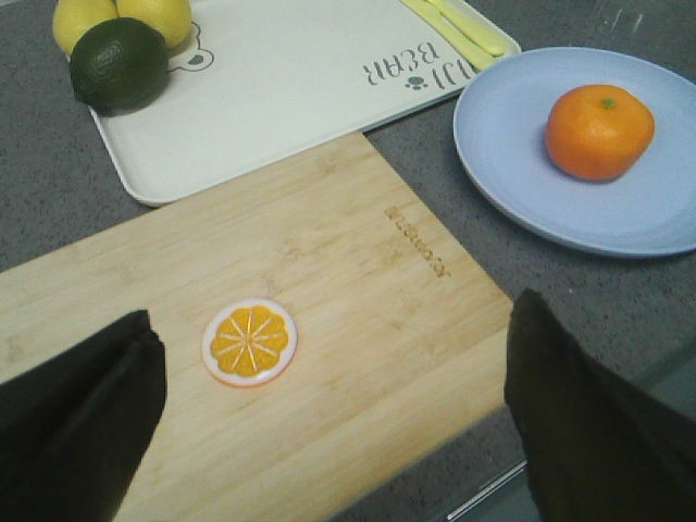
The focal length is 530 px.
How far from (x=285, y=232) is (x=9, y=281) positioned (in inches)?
7.12

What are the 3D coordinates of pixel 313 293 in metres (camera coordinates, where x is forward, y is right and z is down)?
(0.349, -0.023, 0.037)

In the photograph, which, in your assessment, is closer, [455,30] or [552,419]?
[552,419]

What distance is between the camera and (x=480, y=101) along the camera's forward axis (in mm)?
448

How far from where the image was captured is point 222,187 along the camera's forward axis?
1.313 ft

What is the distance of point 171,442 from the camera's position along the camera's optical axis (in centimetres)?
29.3

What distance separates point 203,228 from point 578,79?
345mm

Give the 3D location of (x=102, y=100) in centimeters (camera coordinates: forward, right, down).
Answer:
(44.1, -20.2, -11.2)

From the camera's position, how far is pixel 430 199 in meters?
0.409

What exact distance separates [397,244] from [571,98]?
0.170 m

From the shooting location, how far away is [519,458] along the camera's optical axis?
29.7 cm

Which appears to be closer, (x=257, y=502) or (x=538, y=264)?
(x=257, y=502)

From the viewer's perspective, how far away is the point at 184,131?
1.487ft

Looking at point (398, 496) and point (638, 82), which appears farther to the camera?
point (638, 82)

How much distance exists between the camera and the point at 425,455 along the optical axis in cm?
29.2

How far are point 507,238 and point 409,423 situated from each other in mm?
158

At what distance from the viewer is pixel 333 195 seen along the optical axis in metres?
0.397

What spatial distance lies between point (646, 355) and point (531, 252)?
9.5 centimetres

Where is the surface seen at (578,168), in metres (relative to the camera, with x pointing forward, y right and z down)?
(0.398, 0.170, -0.051)

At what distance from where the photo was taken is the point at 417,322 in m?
0.336

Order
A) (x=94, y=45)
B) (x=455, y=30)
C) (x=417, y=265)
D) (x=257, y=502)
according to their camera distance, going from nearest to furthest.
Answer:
(x=257, y=502), (x=417, y=265), (x=94, y=45), (x=455, y=30)

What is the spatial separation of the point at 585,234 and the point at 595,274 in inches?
1.25

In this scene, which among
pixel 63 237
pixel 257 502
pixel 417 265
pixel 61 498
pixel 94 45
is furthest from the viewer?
pixel 94 45
